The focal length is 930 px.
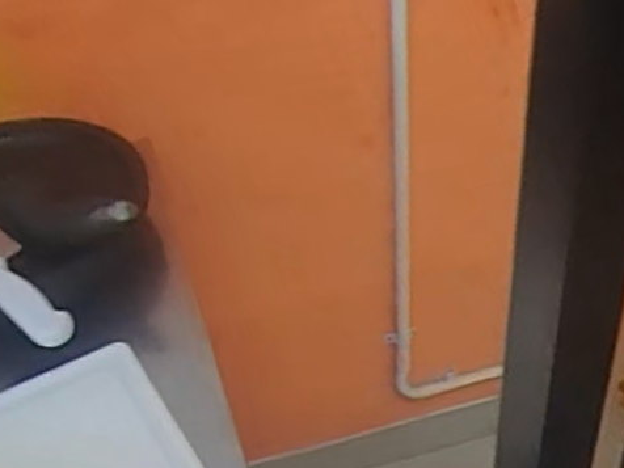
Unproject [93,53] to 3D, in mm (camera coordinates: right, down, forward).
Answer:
(-282, -234, 1197)

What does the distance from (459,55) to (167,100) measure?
0.404m

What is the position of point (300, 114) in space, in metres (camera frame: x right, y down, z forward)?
(-0.016, -0.174, 1.363)

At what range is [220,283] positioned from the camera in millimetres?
1513

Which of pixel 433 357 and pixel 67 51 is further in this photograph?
pixel 433 357

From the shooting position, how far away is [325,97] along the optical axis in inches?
53.29

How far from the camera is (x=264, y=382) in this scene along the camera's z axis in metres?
1.637

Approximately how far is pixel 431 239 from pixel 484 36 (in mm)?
410

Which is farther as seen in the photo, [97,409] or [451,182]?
[451,182]

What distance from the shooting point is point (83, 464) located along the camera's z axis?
768 mm

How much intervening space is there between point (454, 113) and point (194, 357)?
0.612 metres

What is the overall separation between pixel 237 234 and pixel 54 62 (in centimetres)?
41.3

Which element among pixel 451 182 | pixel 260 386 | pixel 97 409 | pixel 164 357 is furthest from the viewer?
pixel 260 386

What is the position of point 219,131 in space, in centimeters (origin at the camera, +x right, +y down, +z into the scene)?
(-13.4, -14.8, 134.5)

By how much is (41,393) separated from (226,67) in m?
0.595

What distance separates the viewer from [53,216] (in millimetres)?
968

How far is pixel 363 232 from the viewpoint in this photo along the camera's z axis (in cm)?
153.5

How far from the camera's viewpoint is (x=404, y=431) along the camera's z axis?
174.7 cm

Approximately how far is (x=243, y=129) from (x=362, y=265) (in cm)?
35.7

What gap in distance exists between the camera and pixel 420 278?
1.597 metres

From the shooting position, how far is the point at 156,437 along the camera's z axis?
78.8 centimetres

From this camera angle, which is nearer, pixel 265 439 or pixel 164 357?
pixel 164 357

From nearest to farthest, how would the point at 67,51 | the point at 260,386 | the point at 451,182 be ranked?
the point at 67,51, the point at 451,182, the point at 260,386
